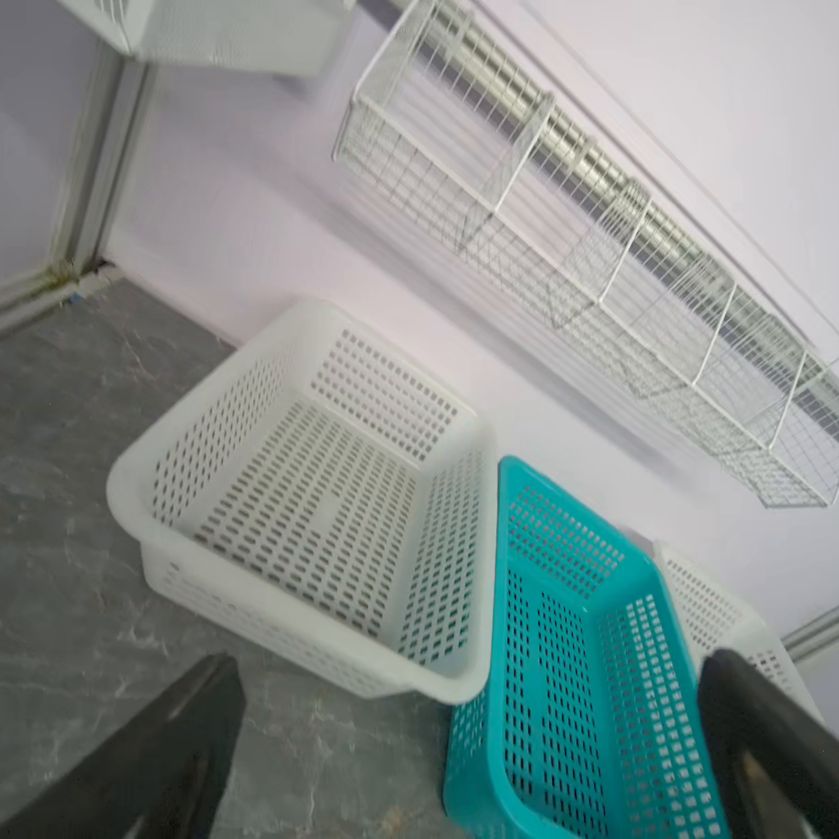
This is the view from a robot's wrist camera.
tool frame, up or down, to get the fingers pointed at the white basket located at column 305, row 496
Move down.
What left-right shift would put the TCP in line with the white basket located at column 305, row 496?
That's 146 millimeters left.
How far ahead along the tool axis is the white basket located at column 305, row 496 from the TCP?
About 317 millimeters along the axis.
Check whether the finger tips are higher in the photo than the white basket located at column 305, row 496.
No.
